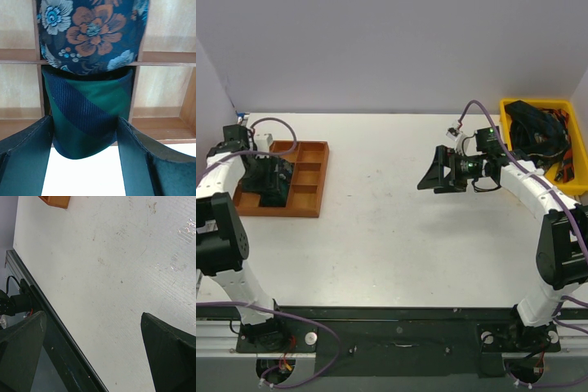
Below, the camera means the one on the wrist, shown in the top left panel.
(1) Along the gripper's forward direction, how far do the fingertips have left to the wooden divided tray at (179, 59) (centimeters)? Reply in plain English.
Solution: I'd say 5.2 cm.
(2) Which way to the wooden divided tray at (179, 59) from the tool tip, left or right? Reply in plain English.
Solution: From what I can see, right.
